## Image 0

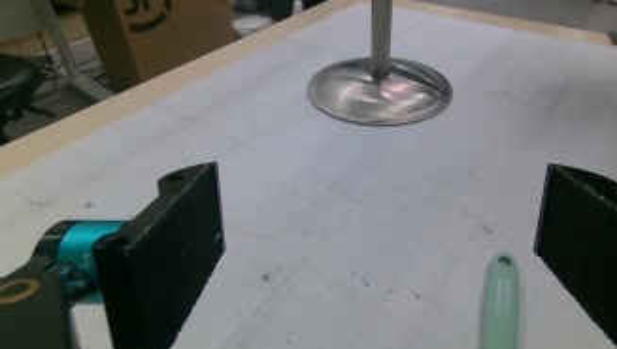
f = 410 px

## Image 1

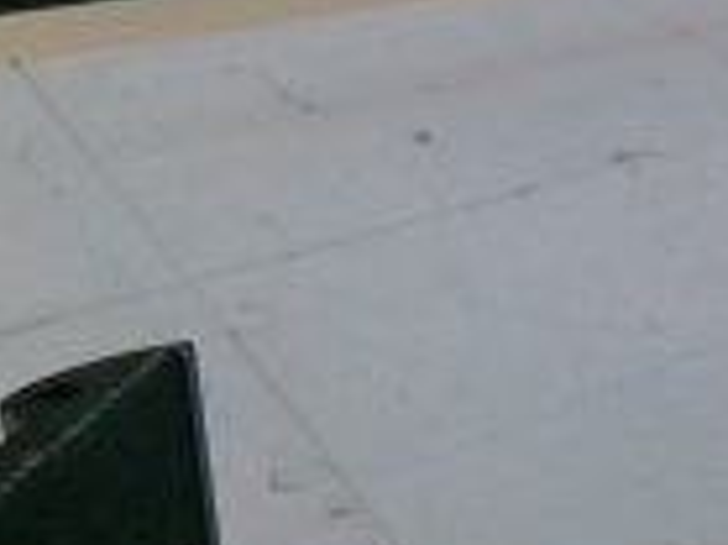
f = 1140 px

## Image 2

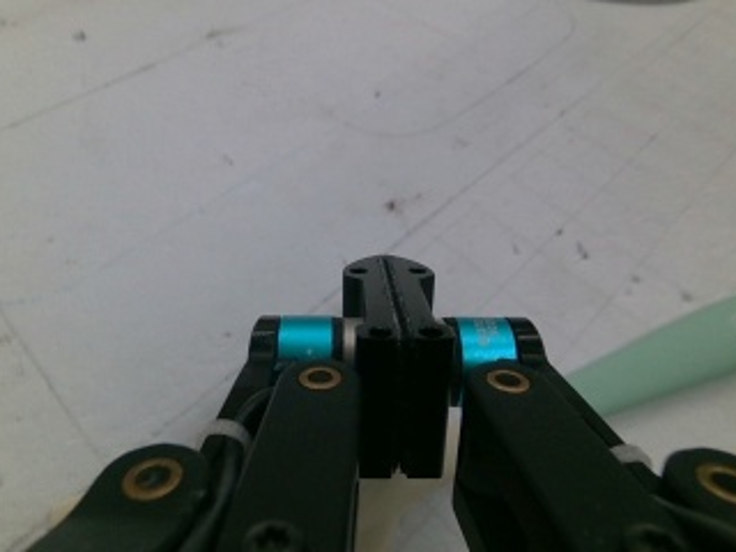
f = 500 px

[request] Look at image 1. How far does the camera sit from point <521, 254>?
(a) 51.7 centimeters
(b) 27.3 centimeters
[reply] (b) 27.3 centimeters
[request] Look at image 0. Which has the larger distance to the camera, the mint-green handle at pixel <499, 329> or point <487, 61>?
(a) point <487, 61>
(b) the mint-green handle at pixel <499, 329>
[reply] (a) point <487, 61>
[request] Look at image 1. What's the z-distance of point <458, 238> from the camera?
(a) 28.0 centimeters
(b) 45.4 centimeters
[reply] (a) 28.0 centimeters
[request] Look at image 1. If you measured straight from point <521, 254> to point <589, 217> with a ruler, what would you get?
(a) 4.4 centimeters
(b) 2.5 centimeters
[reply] (b) 2.5 centimeters
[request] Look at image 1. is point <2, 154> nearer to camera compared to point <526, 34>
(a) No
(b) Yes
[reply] (b) Yes
